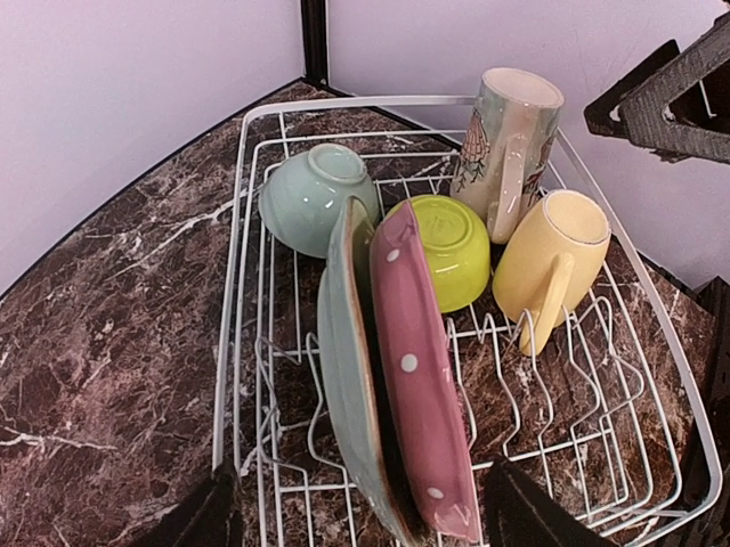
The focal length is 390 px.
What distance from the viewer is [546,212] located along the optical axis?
252 mm

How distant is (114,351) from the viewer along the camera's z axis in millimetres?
327

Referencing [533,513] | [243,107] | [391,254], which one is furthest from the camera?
[243,107]

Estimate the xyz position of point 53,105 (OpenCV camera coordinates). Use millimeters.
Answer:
(-349, -196, 328)

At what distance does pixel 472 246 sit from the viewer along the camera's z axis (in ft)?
1.011

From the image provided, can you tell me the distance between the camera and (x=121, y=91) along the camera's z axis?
1.293ft

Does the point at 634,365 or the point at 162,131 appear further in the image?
the point at 162,131

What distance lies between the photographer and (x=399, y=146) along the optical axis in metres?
0.488

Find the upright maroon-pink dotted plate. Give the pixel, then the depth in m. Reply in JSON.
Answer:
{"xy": [416, 376], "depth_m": 0.135}

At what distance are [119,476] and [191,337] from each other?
0.146 m

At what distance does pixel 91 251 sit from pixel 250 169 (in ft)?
0.731

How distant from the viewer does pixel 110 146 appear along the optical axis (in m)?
0.424

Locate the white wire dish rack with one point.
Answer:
(232, 285)

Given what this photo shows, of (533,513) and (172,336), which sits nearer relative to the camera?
(533,513)

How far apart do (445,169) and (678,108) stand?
1.069 ft

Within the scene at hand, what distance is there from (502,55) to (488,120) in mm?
210

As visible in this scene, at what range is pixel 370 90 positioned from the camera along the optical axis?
0.617 meters

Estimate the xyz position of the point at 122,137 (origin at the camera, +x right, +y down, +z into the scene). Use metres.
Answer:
(-0.308, -0.182, 0.434)

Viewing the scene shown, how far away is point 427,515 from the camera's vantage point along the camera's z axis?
0.135 meters
